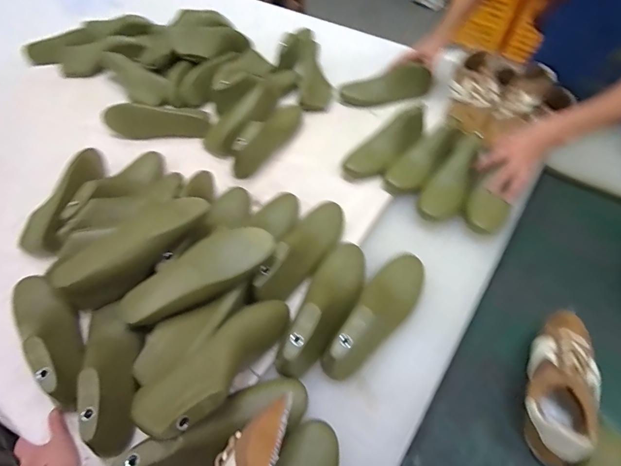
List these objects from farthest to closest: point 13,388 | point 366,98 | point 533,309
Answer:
point 366,98
point 533,309
point 13,388

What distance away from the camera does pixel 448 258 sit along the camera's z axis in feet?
2.181

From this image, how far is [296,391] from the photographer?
521 mm

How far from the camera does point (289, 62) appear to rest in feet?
3.457

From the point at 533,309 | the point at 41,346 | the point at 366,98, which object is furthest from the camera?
the point at 366,98

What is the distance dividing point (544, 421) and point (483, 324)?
0.156 meters

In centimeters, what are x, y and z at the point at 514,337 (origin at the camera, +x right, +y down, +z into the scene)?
(33.4, 17.2, 62.1)

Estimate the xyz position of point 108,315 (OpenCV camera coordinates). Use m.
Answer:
(-0.324, 0.132, 0.565)

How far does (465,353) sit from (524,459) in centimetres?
15.9

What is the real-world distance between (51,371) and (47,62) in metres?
1.030

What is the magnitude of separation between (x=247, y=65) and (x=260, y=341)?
767mm

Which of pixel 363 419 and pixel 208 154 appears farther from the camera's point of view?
pixel 208 154

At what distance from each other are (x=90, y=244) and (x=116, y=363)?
18.7 cm

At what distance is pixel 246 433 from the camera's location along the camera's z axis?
43.0cm

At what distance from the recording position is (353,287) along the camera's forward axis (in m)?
0.626

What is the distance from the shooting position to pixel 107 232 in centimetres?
57.0

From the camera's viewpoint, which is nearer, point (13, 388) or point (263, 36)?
point (13, 388)

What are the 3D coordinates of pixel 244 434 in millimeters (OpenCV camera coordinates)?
(-80, 241, 430)

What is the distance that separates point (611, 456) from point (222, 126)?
35.57 inches

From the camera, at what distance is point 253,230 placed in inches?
21.94

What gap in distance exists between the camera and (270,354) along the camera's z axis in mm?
573

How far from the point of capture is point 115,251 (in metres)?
0.543

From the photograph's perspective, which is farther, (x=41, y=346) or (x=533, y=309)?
(x=533, y=309)
